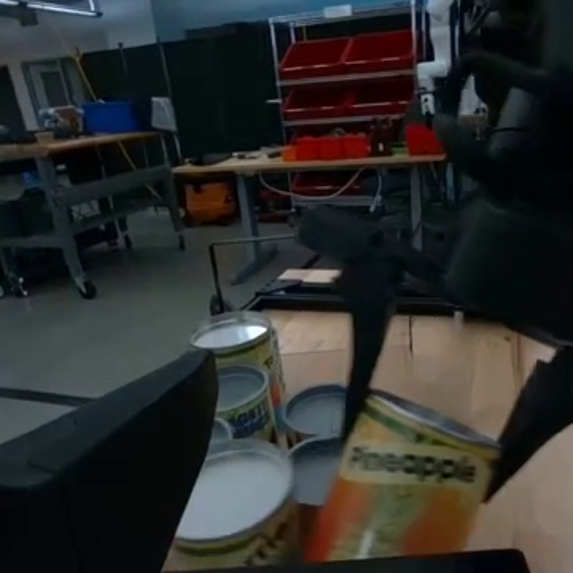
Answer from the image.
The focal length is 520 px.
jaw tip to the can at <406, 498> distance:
12.2cm
